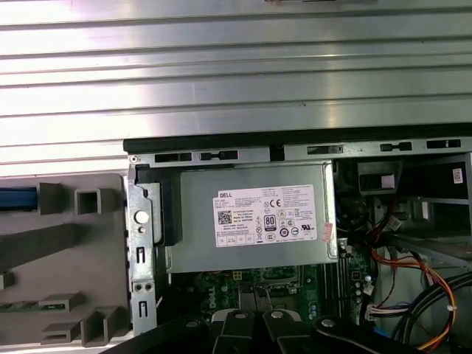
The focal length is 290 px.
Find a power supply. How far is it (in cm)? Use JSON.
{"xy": [255, 218], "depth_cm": 22.2}
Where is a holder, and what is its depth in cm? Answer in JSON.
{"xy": [67, 243], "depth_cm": 35.6}
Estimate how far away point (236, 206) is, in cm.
22.2
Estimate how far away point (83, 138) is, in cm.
37.8
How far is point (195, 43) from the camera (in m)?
0.384
